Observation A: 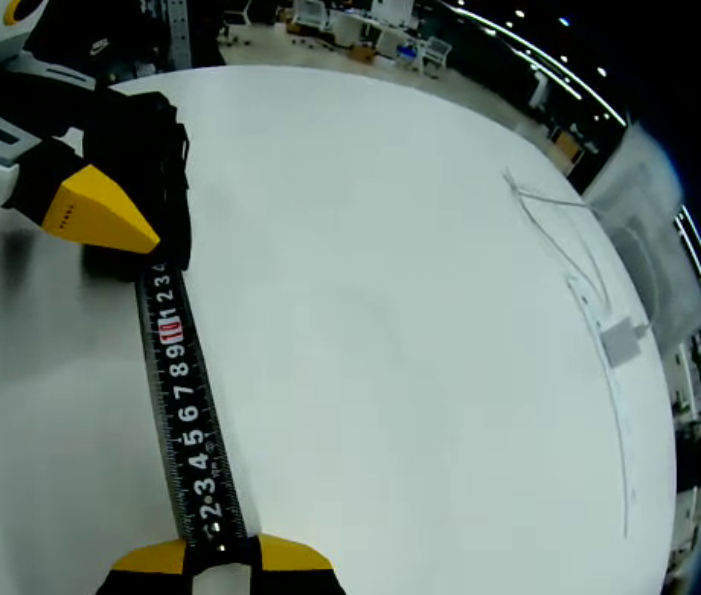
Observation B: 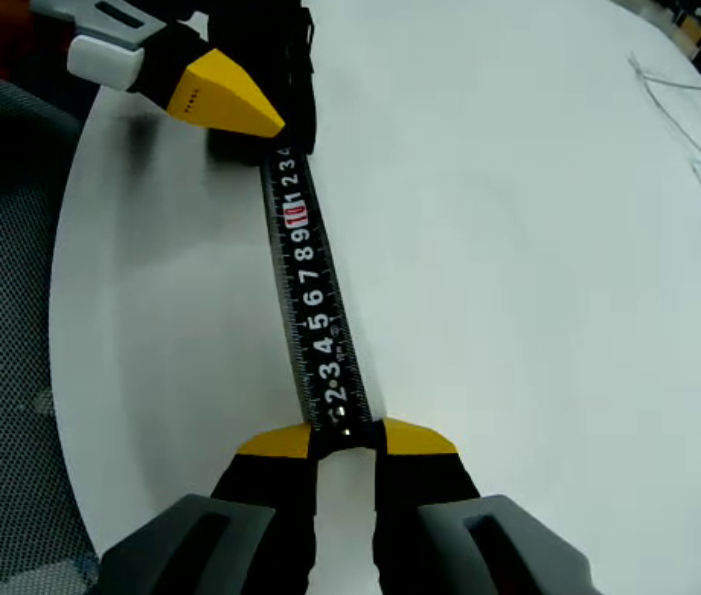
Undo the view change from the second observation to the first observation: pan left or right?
left
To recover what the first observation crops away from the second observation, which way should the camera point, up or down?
down
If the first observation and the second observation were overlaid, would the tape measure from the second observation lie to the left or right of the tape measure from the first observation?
right
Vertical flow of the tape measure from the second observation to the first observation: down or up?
down
